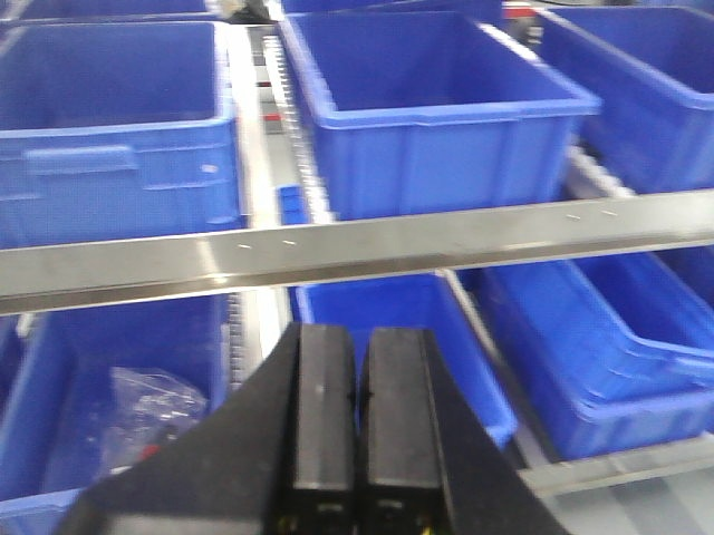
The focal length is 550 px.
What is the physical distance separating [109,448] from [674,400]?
3.365ft

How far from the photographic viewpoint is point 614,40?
1.102m

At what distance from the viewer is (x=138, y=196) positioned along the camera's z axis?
650mm

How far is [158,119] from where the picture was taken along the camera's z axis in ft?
3.374

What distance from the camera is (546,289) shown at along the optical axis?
3.390 ft

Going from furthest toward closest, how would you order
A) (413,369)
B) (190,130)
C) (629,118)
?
(629,118) → (190,130) → (413,369)

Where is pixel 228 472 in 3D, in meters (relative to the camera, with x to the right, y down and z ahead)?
(-0.014, 0.029, 0.069)

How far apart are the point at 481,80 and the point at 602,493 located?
3.659 feet

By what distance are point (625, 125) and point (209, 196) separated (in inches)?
25.47

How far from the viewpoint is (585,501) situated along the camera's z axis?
140.2 cm

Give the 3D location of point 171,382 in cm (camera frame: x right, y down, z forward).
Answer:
(-32.2, 26.3, 103.6)

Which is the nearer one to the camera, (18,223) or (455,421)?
(455,421)

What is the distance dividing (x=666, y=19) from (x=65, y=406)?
1.383 meters

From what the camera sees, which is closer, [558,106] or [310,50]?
[558,106]

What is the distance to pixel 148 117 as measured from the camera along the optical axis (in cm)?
102.7

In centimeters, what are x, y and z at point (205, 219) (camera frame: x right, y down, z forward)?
(-17.1, -3.0, 68.6)

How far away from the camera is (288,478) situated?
7.6cm

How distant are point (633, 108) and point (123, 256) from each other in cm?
76.0

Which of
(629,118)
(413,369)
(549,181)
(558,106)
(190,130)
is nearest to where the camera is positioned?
(413,369)

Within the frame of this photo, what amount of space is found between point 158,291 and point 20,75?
1.469 feet

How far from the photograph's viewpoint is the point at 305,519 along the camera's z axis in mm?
79

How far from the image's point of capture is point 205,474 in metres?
0.068

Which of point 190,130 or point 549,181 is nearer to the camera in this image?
point 190,130
